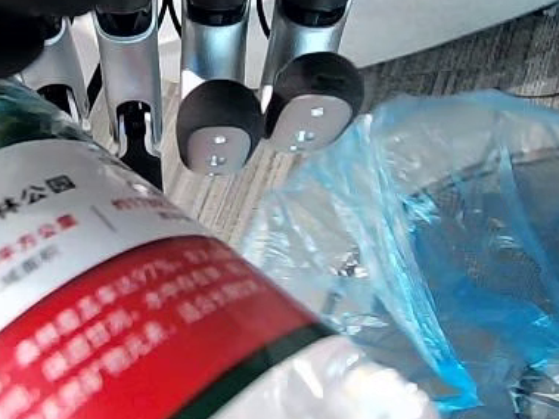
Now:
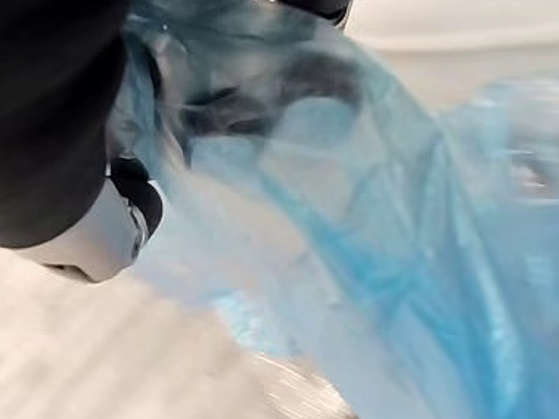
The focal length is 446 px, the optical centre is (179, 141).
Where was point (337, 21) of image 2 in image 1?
on the gripper
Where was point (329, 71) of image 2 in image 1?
moved
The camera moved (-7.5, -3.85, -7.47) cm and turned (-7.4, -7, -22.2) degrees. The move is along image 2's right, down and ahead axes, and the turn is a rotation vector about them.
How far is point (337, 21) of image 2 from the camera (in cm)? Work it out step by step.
In image 1: it moves with the camera, so can't triangulate
Depth: about 10.4 cm
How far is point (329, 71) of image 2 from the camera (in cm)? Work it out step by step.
In image 1: it moved, so can't triangulate
Depth: about 10.5 cm
